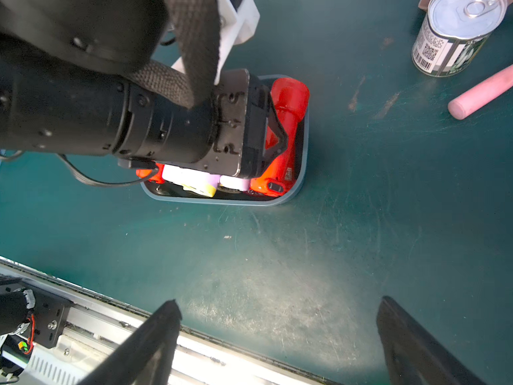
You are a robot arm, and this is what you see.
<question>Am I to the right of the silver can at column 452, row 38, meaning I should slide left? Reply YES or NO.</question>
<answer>NO</answer>
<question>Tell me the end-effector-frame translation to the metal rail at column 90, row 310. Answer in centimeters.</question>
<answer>Measured from the fingertips in the gripper frame, the metal rail at column 90, row 310 lies 30.1 cm to the left, 24.5 cm down and 18.2 cm forward.</answer>
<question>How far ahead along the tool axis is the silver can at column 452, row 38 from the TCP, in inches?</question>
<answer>Looks like 9.4 in.</answer>
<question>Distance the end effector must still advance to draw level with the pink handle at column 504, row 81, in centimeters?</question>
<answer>22.8 cm forward.</answer>
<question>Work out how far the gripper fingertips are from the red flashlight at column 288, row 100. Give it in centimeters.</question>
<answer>Looks like 21.3 cm.</answer>
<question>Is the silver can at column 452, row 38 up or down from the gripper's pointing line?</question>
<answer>For pointing at the silver can at column 452, row 38, the required vertical shift in the tool frame is up.</answer>
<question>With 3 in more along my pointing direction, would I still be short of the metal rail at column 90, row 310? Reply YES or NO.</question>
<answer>YES</answer>
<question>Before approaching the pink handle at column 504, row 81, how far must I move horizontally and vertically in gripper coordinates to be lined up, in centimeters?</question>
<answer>Move 27.4 cm to the right and 7.7 cm up.</answer>
